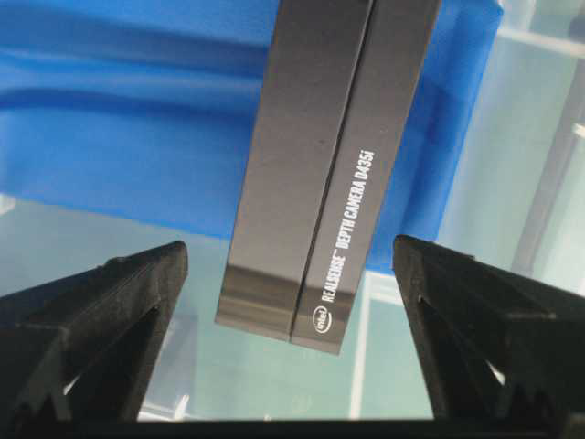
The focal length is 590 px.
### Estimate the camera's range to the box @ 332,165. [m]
approximately 0.214 m

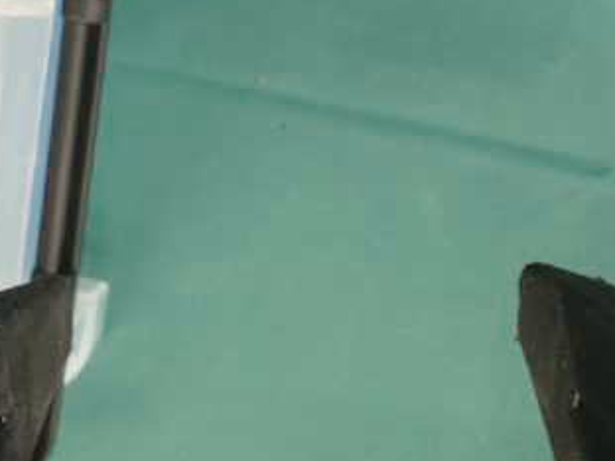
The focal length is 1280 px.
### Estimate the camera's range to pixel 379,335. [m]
approximately 0.367 m

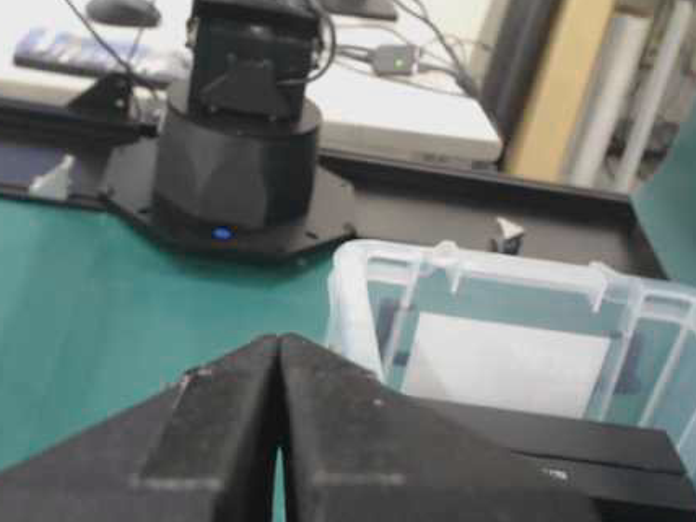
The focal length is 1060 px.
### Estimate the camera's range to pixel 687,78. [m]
approximately 2.870 m

